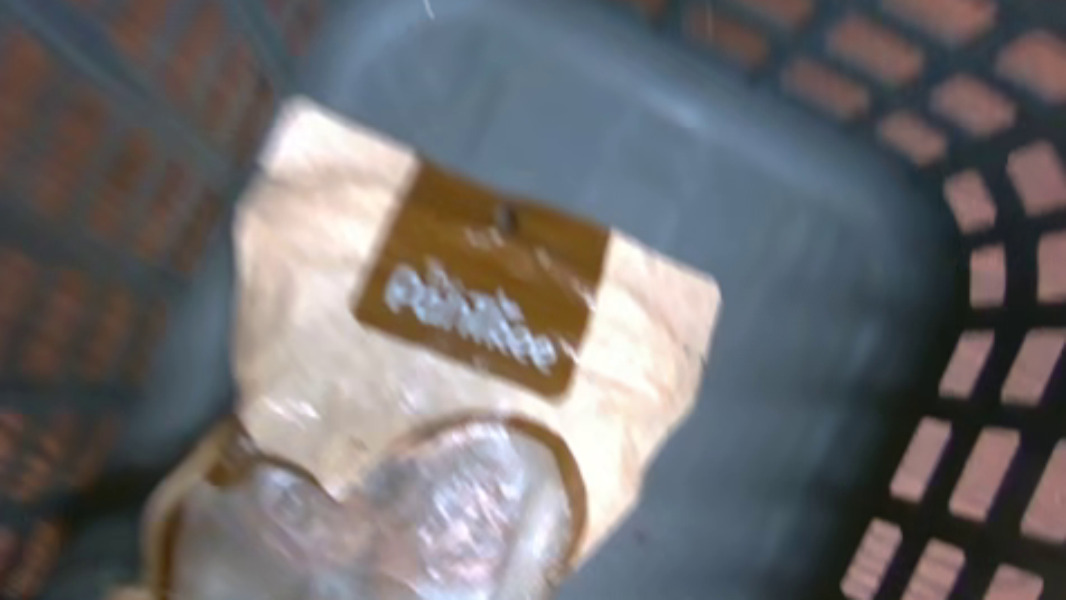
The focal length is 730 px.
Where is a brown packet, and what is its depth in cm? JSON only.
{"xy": [475, 339], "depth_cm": 22.0}
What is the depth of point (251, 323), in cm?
21.2
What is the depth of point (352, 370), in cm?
21.5
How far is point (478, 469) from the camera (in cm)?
21.8
